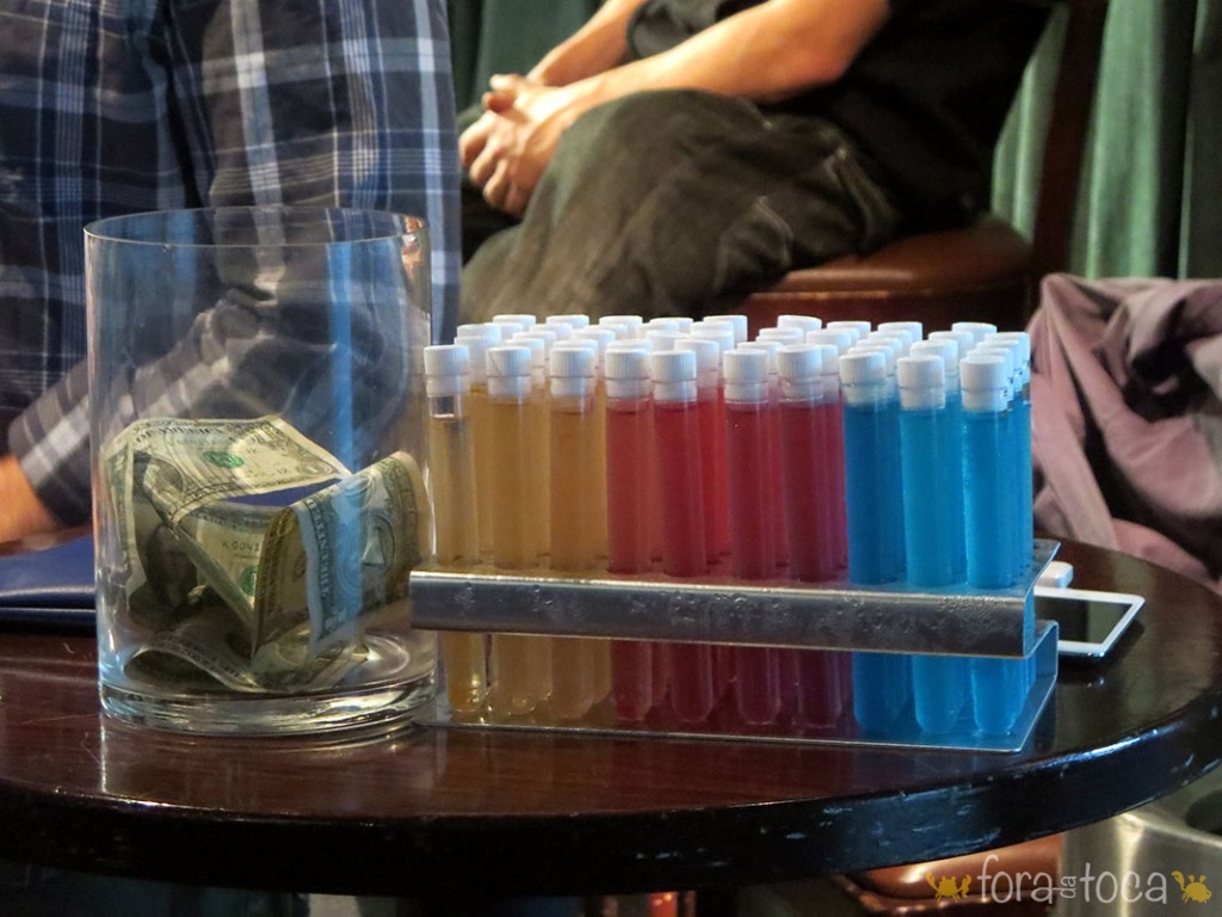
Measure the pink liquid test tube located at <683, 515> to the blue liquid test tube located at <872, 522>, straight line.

approx. 7.8 cm

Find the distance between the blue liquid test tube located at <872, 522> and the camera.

approx. 106.4 cm

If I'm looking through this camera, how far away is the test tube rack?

approx. 106.0 cm

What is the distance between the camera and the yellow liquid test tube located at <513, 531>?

approx. 110.4 cm

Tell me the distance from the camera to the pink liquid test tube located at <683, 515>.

approx. 108.6 cm

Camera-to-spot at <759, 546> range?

approx. 107.7 cm

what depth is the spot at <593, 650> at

approx. 109.3 cm

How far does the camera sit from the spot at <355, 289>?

approx. 110.4 cm

